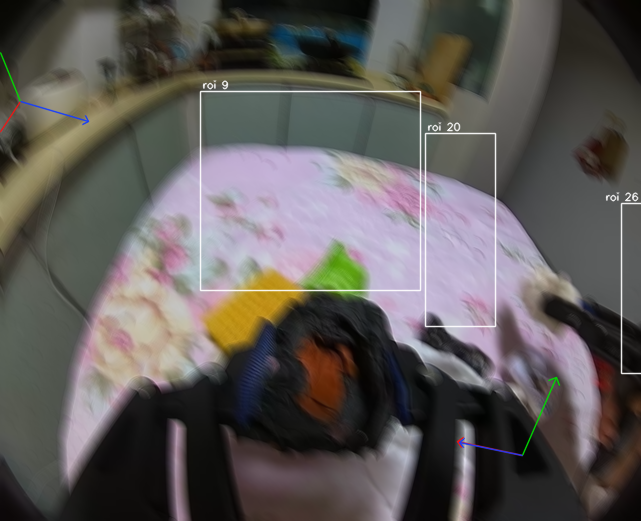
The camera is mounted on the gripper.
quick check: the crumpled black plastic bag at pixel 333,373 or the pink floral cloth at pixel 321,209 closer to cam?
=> the crumpled black plastic bag
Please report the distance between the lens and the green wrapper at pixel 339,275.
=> 8.0 inches
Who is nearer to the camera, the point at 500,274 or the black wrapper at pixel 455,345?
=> the black wrapper at pixel 455,345
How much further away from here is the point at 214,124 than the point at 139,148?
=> 13.9 inches
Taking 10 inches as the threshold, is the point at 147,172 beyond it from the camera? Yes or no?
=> yes
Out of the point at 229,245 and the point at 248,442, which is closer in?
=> the point at 248,442
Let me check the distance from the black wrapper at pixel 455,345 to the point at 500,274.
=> 7.3 inches
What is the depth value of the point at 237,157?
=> 13.0 inches
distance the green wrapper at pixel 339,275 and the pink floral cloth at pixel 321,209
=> 4.7 inches
